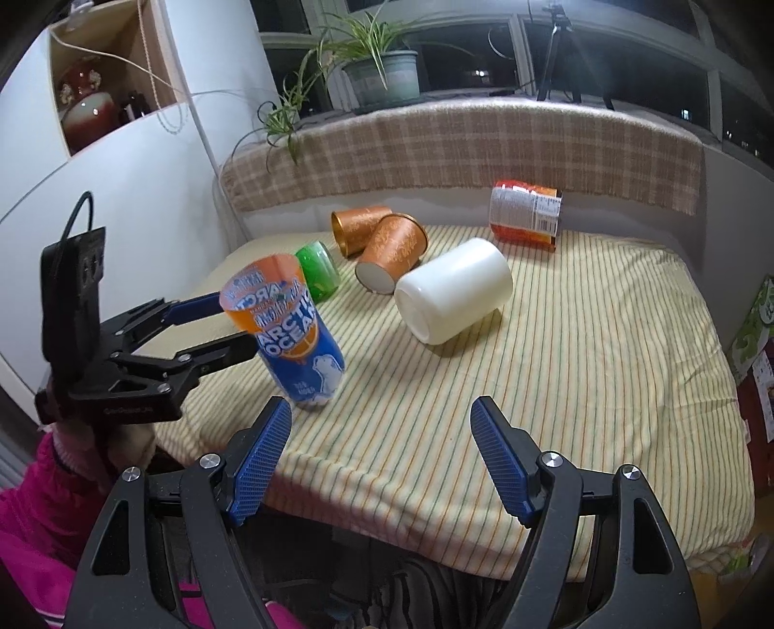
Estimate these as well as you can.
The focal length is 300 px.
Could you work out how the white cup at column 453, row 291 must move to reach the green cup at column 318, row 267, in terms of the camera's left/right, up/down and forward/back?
Left by 13.2 cm, up by 3.9 cm and forward by 10.4 cm.
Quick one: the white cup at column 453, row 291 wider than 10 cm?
No.
